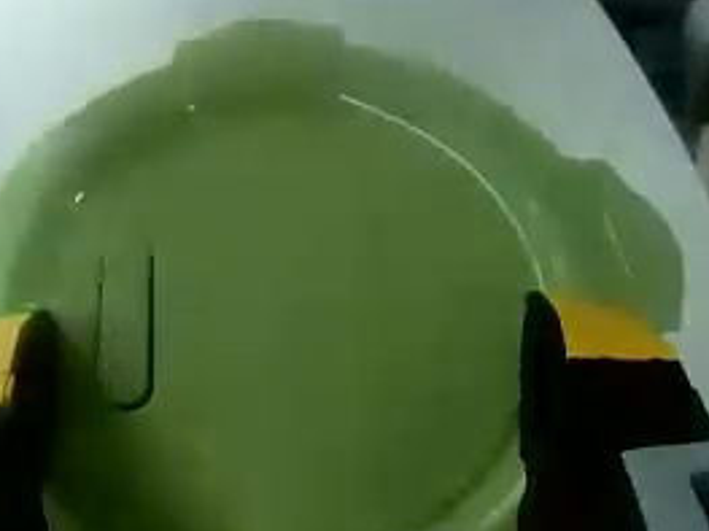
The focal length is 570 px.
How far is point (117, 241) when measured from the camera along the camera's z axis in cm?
12.9

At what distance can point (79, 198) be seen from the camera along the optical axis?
0.14 metres

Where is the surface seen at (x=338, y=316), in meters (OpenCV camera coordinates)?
(-0.003, 0.012, 0.129)

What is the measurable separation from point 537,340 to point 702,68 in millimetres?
507

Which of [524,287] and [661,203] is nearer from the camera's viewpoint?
[524,287]

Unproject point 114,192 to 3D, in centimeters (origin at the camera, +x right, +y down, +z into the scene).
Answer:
(-6.1, -1.7, 13.5)

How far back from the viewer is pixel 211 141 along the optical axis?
0.480ft

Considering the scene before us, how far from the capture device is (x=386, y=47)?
27.3cm

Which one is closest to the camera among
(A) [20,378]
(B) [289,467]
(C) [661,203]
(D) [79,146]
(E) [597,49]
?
(A) [20,378]

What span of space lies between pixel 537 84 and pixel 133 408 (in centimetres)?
24.0

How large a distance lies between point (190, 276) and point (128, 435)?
1.57 inches

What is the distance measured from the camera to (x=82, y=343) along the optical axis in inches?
4.65

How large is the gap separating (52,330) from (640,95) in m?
0.29

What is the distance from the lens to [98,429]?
0.11m

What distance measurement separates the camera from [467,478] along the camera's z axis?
0.12m

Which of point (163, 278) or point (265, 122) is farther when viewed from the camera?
point (265, 122)

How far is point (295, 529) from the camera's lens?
11.2 cm

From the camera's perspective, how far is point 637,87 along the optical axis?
10.77 inches

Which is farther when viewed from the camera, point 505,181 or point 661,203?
point 661,203

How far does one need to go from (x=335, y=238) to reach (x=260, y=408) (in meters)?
0.04

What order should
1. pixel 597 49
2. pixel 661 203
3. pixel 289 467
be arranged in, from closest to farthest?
pixel 289 467
pixel 661 203
pixel 597 49

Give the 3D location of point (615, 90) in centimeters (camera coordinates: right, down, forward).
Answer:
(14.2, -8.3, 27.2)

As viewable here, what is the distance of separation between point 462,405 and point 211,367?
0.06m
